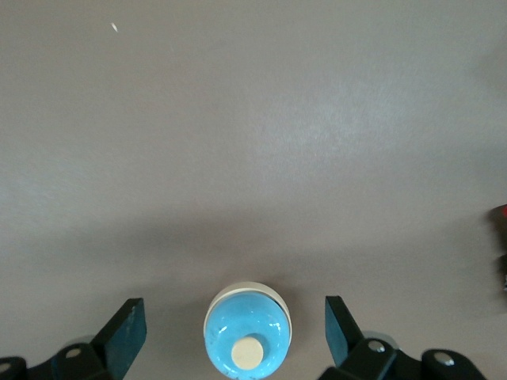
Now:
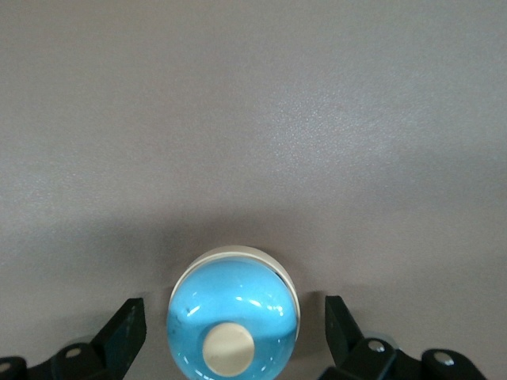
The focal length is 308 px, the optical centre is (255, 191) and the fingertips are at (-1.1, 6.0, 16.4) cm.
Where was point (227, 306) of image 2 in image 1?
[244, 326]
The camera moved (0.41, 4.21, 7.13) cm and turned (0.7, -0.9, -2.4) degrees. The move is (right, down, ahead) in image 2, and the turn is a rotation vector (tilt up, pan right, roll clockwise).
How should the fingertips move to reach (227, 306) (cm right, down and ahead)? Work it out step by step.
Same point in image 1: (244, 326)
Lens distortion: small
With the camera's turn undone = (244, 326) rotated by (-0.7, 0.9, 2.4) degrees = (243, 330)
Shift in y = 330 - 306 = 24 px
Pixels from centre = 330 - 191 = 139 px
Depth = (focal length * move down - pixels from centre * move ahead) / shift = (308 * 4.21 - 139 * 7.13) / 24 = (1296.68 - 991.07) / 24 = 305.61 / 24 = 12.7 cm
Right of the camera = (x - centre x) * depth / focal length = (227 - 255) * 12.7 / 308 = -1.2 cm
Down from the camera = (y - centre y) * depth / focal length = (306 - 191) * 12.7 / 308 = 4.7 cm
Offset = (right, down, depth) - fingertips = (-1.2, 4.7, 12.7) - (-1.1, 6.0, 16.4) = (-0.1, -1.3, -3.7) cm
Between the fingers? maybe
